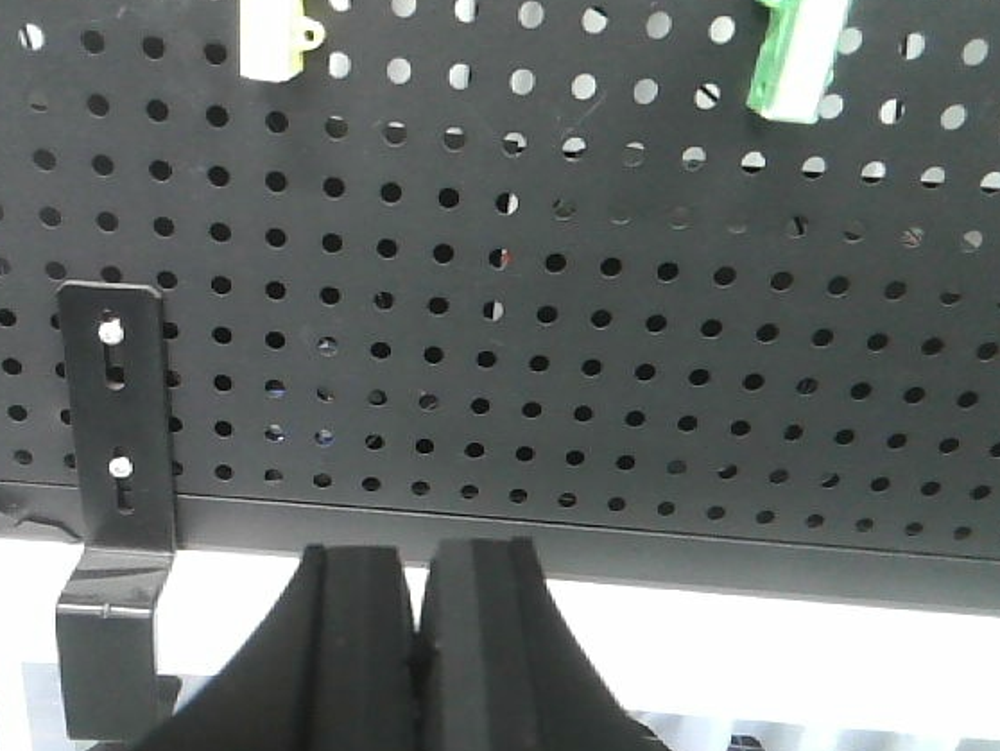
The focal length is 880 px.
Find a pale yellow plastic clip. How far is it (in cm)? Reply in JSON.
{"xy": [275, 34], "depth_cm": 21.1}
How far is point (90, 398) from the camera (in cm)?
26.6
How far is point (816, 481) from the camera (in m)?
0.278
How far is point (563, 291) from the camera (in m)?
0.253
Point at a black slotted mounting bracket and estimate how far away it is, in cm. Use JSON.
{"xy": [115, 506], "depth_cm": 28.2}
